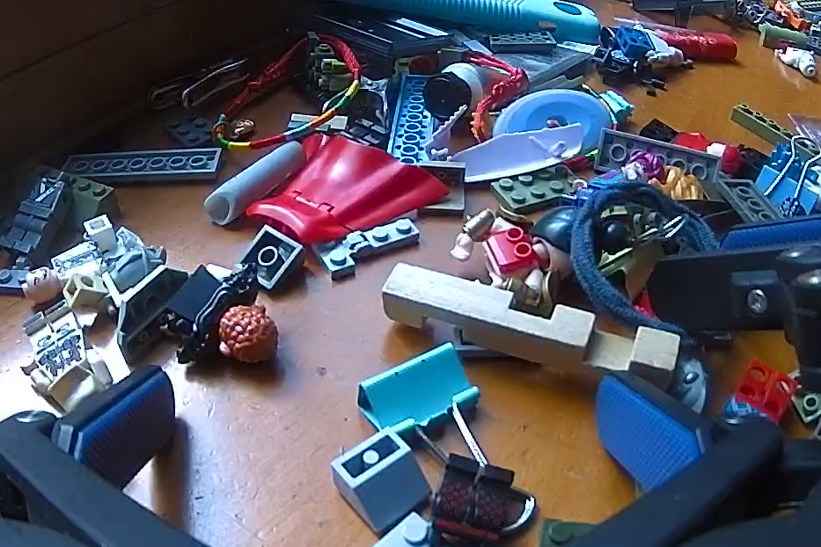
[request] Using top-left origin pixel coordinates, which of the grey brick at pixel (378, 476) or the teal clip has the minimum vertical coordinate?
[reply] the teal clip
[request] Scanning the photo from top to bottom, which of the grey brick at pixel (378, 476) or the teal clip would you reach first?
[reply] the teal clip
